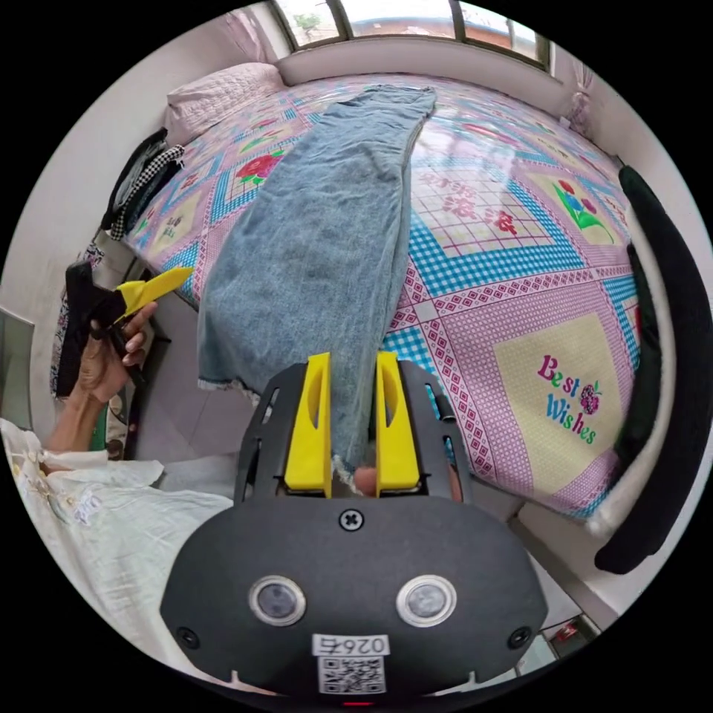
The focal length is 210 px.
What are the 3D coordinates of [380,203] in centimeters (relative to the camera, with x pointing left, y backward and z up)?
(-2.8, -20.8, 19.1)

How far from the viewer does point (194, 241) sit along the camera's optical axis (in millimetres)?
281

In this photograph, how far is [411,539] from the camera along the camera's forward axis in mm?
40

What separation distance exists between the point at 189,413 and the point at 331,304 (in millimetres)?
1383

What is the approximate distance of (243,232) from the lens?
0.755 feet

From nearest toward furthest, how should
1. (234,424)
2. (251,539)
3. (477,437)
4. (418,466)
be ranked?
(251,539) → (418,466) → (477,437) → (234,424)

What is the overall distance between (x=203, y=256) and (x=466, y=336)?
1.300 feet

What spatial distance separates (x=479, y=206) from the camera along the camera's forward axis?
0.196 meters

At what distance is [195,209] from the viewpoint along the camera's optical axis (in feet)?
1.012

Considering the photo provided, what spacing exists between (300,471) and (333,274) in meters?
0.182

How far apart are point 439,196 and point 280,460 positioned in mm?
316

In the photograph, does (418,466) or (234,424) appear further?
(234,424)

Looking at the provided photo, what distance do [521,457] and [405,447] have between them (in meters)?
0.174

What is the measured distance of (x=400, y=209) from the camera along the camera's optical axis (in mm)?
198

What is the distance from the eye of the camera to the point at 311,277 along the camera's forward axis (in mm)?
200

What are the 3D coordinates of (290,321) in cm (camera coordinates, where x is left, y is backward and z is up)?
(6.3, -19.2, 4.0)

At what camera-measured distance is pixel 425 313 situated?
0.627 ft

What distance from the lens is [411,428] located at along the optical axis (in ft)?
0.251

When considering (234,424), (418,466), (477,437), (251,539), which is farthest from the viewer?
(234,424)

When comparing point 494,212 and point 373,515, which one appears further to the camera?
point 494,212

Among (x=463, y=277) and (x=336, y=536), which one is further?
(x=463, y=277)

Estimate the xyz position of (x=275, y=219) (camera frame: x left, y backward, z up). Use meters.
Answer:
(0.108, -0.227, 0.189)

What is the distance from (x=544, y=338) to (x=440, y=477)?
204 mm
